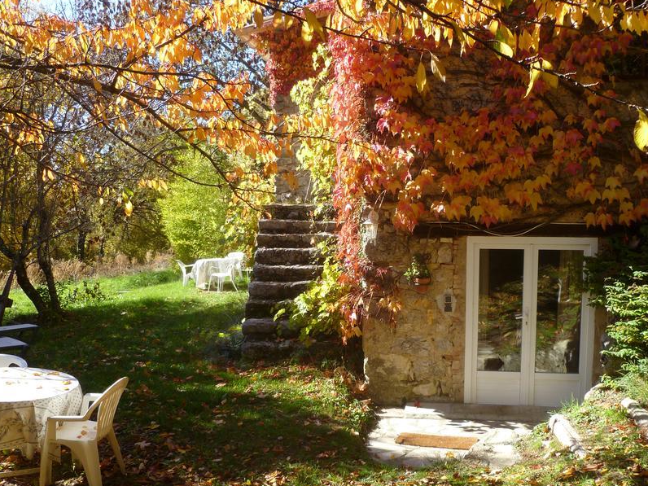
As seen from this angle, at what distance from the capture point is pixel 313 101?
1023 centimetres

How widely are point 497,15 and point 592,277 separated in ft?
14.2

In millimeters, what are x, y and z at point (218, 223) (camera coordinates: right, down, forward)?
(-3028, -556, 17750)

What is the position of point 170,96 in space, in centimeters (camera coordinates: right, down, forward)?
(-122, -117, 496)

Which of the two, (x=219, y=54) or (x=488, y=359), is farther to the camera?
(x=219, y=54)

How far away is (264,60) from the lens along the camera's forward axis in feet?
54.8

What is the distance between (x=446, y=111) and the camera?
7.47 meters

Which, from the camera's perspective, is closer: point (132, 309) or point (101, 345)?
point (101, 345)

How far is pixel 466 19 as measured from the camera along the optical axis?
161 inches

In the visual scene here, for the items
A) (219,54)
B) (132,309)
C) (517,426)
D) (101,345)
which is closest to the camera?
(517,426)

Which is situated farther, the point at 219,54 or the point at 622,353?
the point at 219,54

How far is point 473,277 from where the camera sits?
759 centimetres

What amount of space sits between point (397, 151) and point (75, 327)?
20.5 ft

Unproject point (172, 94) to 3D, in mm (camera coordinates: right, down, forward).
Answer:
(-1216, -1193, 5021)

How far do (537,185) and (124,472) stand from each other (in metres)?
5.31

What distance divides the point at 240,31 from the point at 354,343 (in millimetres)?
5799

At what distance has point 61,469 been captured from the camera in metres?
5.29

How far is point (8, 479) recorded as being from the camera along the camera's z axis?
5.08 meters

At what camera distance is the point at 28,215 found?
1021 centimetres

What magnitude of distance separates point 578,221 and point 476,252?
49.1 inches

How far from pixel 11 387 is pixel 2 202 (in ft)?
16.3

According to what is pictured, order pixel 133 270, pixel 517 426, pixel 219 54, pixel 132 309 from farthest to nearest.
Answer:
pixel 133 270 > pixel 219 54 > pixel 132 309 > pixel 517 426

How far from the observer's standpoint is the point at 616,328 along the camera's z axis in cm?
637
